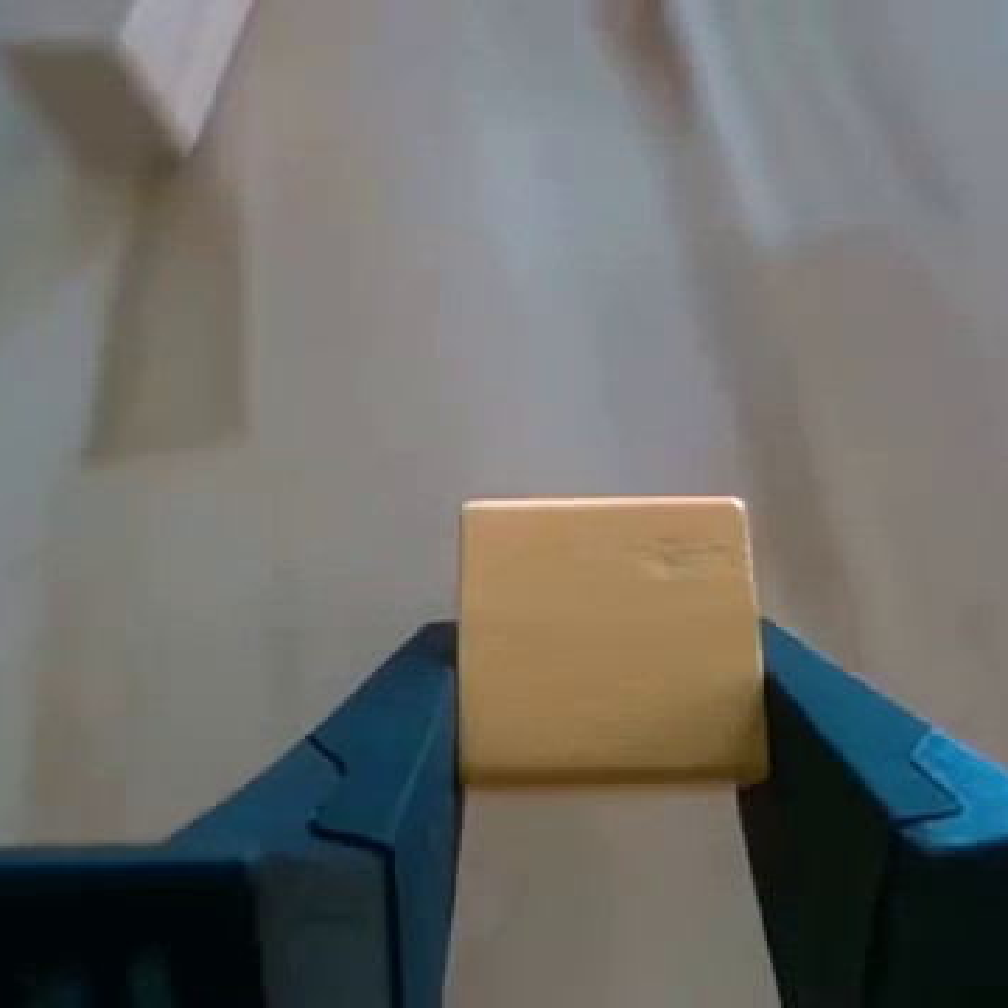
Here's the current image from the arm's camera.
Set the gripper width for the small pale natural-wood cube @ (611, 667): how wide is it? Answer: Something like 2.9 centimeters.
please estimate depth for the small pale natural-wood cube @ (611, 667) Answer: It's roughly 9.0 centimeters from the lens.
